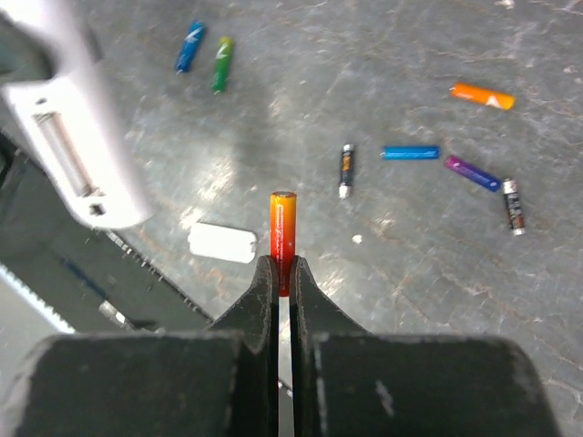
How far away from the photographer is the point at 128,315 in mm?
356

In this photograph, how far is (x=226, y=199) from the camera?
12.49 inches

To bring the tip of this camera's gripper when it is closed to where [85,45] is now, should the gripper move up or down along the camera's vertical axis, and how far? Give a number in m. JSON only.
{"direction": "up", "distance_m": 0.091}

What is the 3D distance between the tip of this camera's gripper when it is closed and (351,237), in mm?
162

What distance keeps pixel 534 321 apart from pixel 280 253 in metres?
0.257

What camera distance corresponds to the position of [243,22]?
0.947 feet

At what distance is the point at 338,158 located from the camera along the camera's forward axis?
29.3 centimetres

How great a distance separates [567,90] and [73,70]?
31.1 centimetres

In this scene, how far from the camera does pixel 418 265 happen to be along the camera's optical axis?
295mm

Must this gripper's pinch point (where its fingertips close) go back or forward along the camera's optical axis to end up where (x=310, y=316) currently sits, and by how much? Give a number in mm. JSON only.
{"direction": "back", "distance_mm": 65}

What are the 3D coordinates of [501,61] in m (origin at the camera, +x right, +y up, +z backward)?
(0.155, 0.116, -0.258)

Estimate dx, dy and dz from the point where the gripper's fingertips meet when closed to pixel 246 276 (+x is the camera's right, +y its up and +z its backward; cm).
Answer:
(-3.7, -3.4, -17.7)

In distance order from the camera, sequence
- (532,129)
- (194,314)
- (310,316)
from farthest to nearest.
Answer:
1. (194,314)
2. (532,129)
3. (310,316)

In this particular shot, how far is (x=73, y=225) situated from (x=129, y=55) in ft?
0.565

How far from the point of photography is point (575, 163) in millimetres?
260

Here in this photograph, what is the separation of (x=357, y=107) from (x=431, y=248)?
0.421 ft

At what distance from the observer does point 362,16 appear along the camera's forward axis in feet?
0.890

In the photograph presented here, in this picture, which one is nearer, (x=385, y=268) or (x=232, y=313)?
(x=232, y=313)

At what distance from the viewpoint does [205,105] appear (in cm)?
30.6

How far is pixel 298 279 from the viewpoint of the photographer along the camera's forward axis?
114 mm

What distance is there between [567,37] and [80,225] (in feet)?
1.432

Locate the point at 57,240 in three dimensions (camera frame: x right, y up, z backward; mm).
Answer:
(-235, -22, -357)

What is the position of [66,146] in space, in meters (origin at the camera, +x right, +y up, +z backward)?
(-0.107, 0.035, -0.169)

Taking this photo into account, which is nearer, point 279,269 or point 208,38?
point 279,269

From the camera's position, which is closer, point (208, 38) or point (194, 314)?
point (208, 38)

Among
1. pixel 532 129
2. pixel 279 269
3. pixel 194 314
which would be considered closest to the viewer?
pixel 279 269

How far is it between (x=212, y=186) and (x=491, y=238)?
0.236 metres
